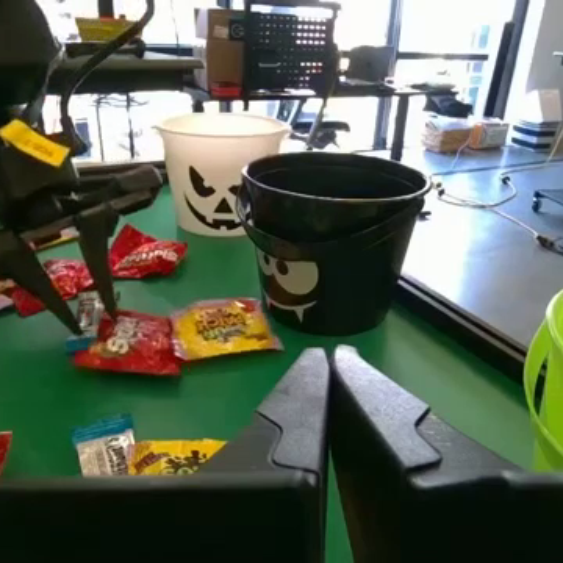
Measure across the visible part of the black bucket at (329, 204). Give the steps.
True size ≈ 12.4 cm
Edge pixels: (249, 197), (423, 197)
Size in the image = 423 − 249 = 174 px
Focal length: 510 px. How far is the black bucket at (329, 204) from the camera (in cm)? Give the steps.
Depth = focal length × true size ÷ size in the image = 510 × 12.4 ÷ 174 = 36.3 cm
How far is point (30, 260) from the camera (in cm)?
35.0
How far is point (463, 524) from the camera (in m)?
0.045
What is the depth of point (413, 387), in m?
0.352
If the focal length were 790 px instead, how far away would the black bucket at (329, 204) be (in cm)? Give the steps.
Depth = focal length × true size ÷ size in the image = 790 × 12.4 ÷ 174 = 56.3 cm
